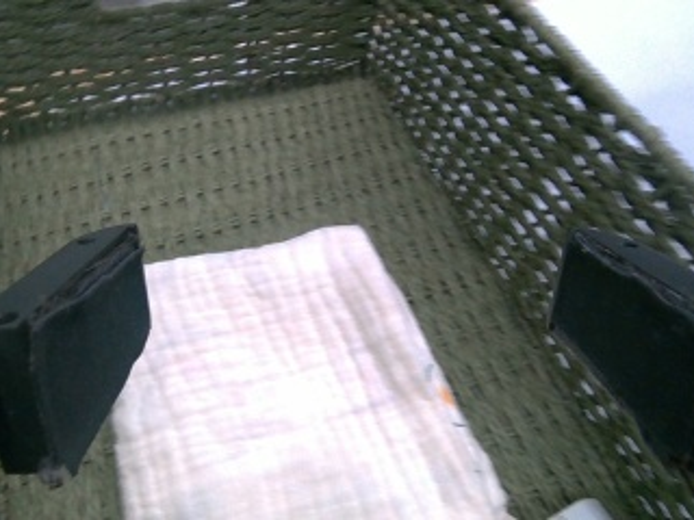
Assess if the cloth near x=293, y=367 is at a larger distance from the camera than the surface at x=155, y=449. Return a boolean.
true
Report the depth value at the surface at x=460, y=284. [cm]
25.9
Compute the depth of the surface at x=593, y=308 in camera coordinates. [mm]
83
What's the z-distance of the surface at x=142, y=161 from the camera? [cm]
27.8
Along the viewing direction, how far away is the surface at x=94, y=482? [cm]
19.1
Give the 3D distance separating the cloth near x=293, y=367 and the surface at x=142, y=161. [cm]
16.5
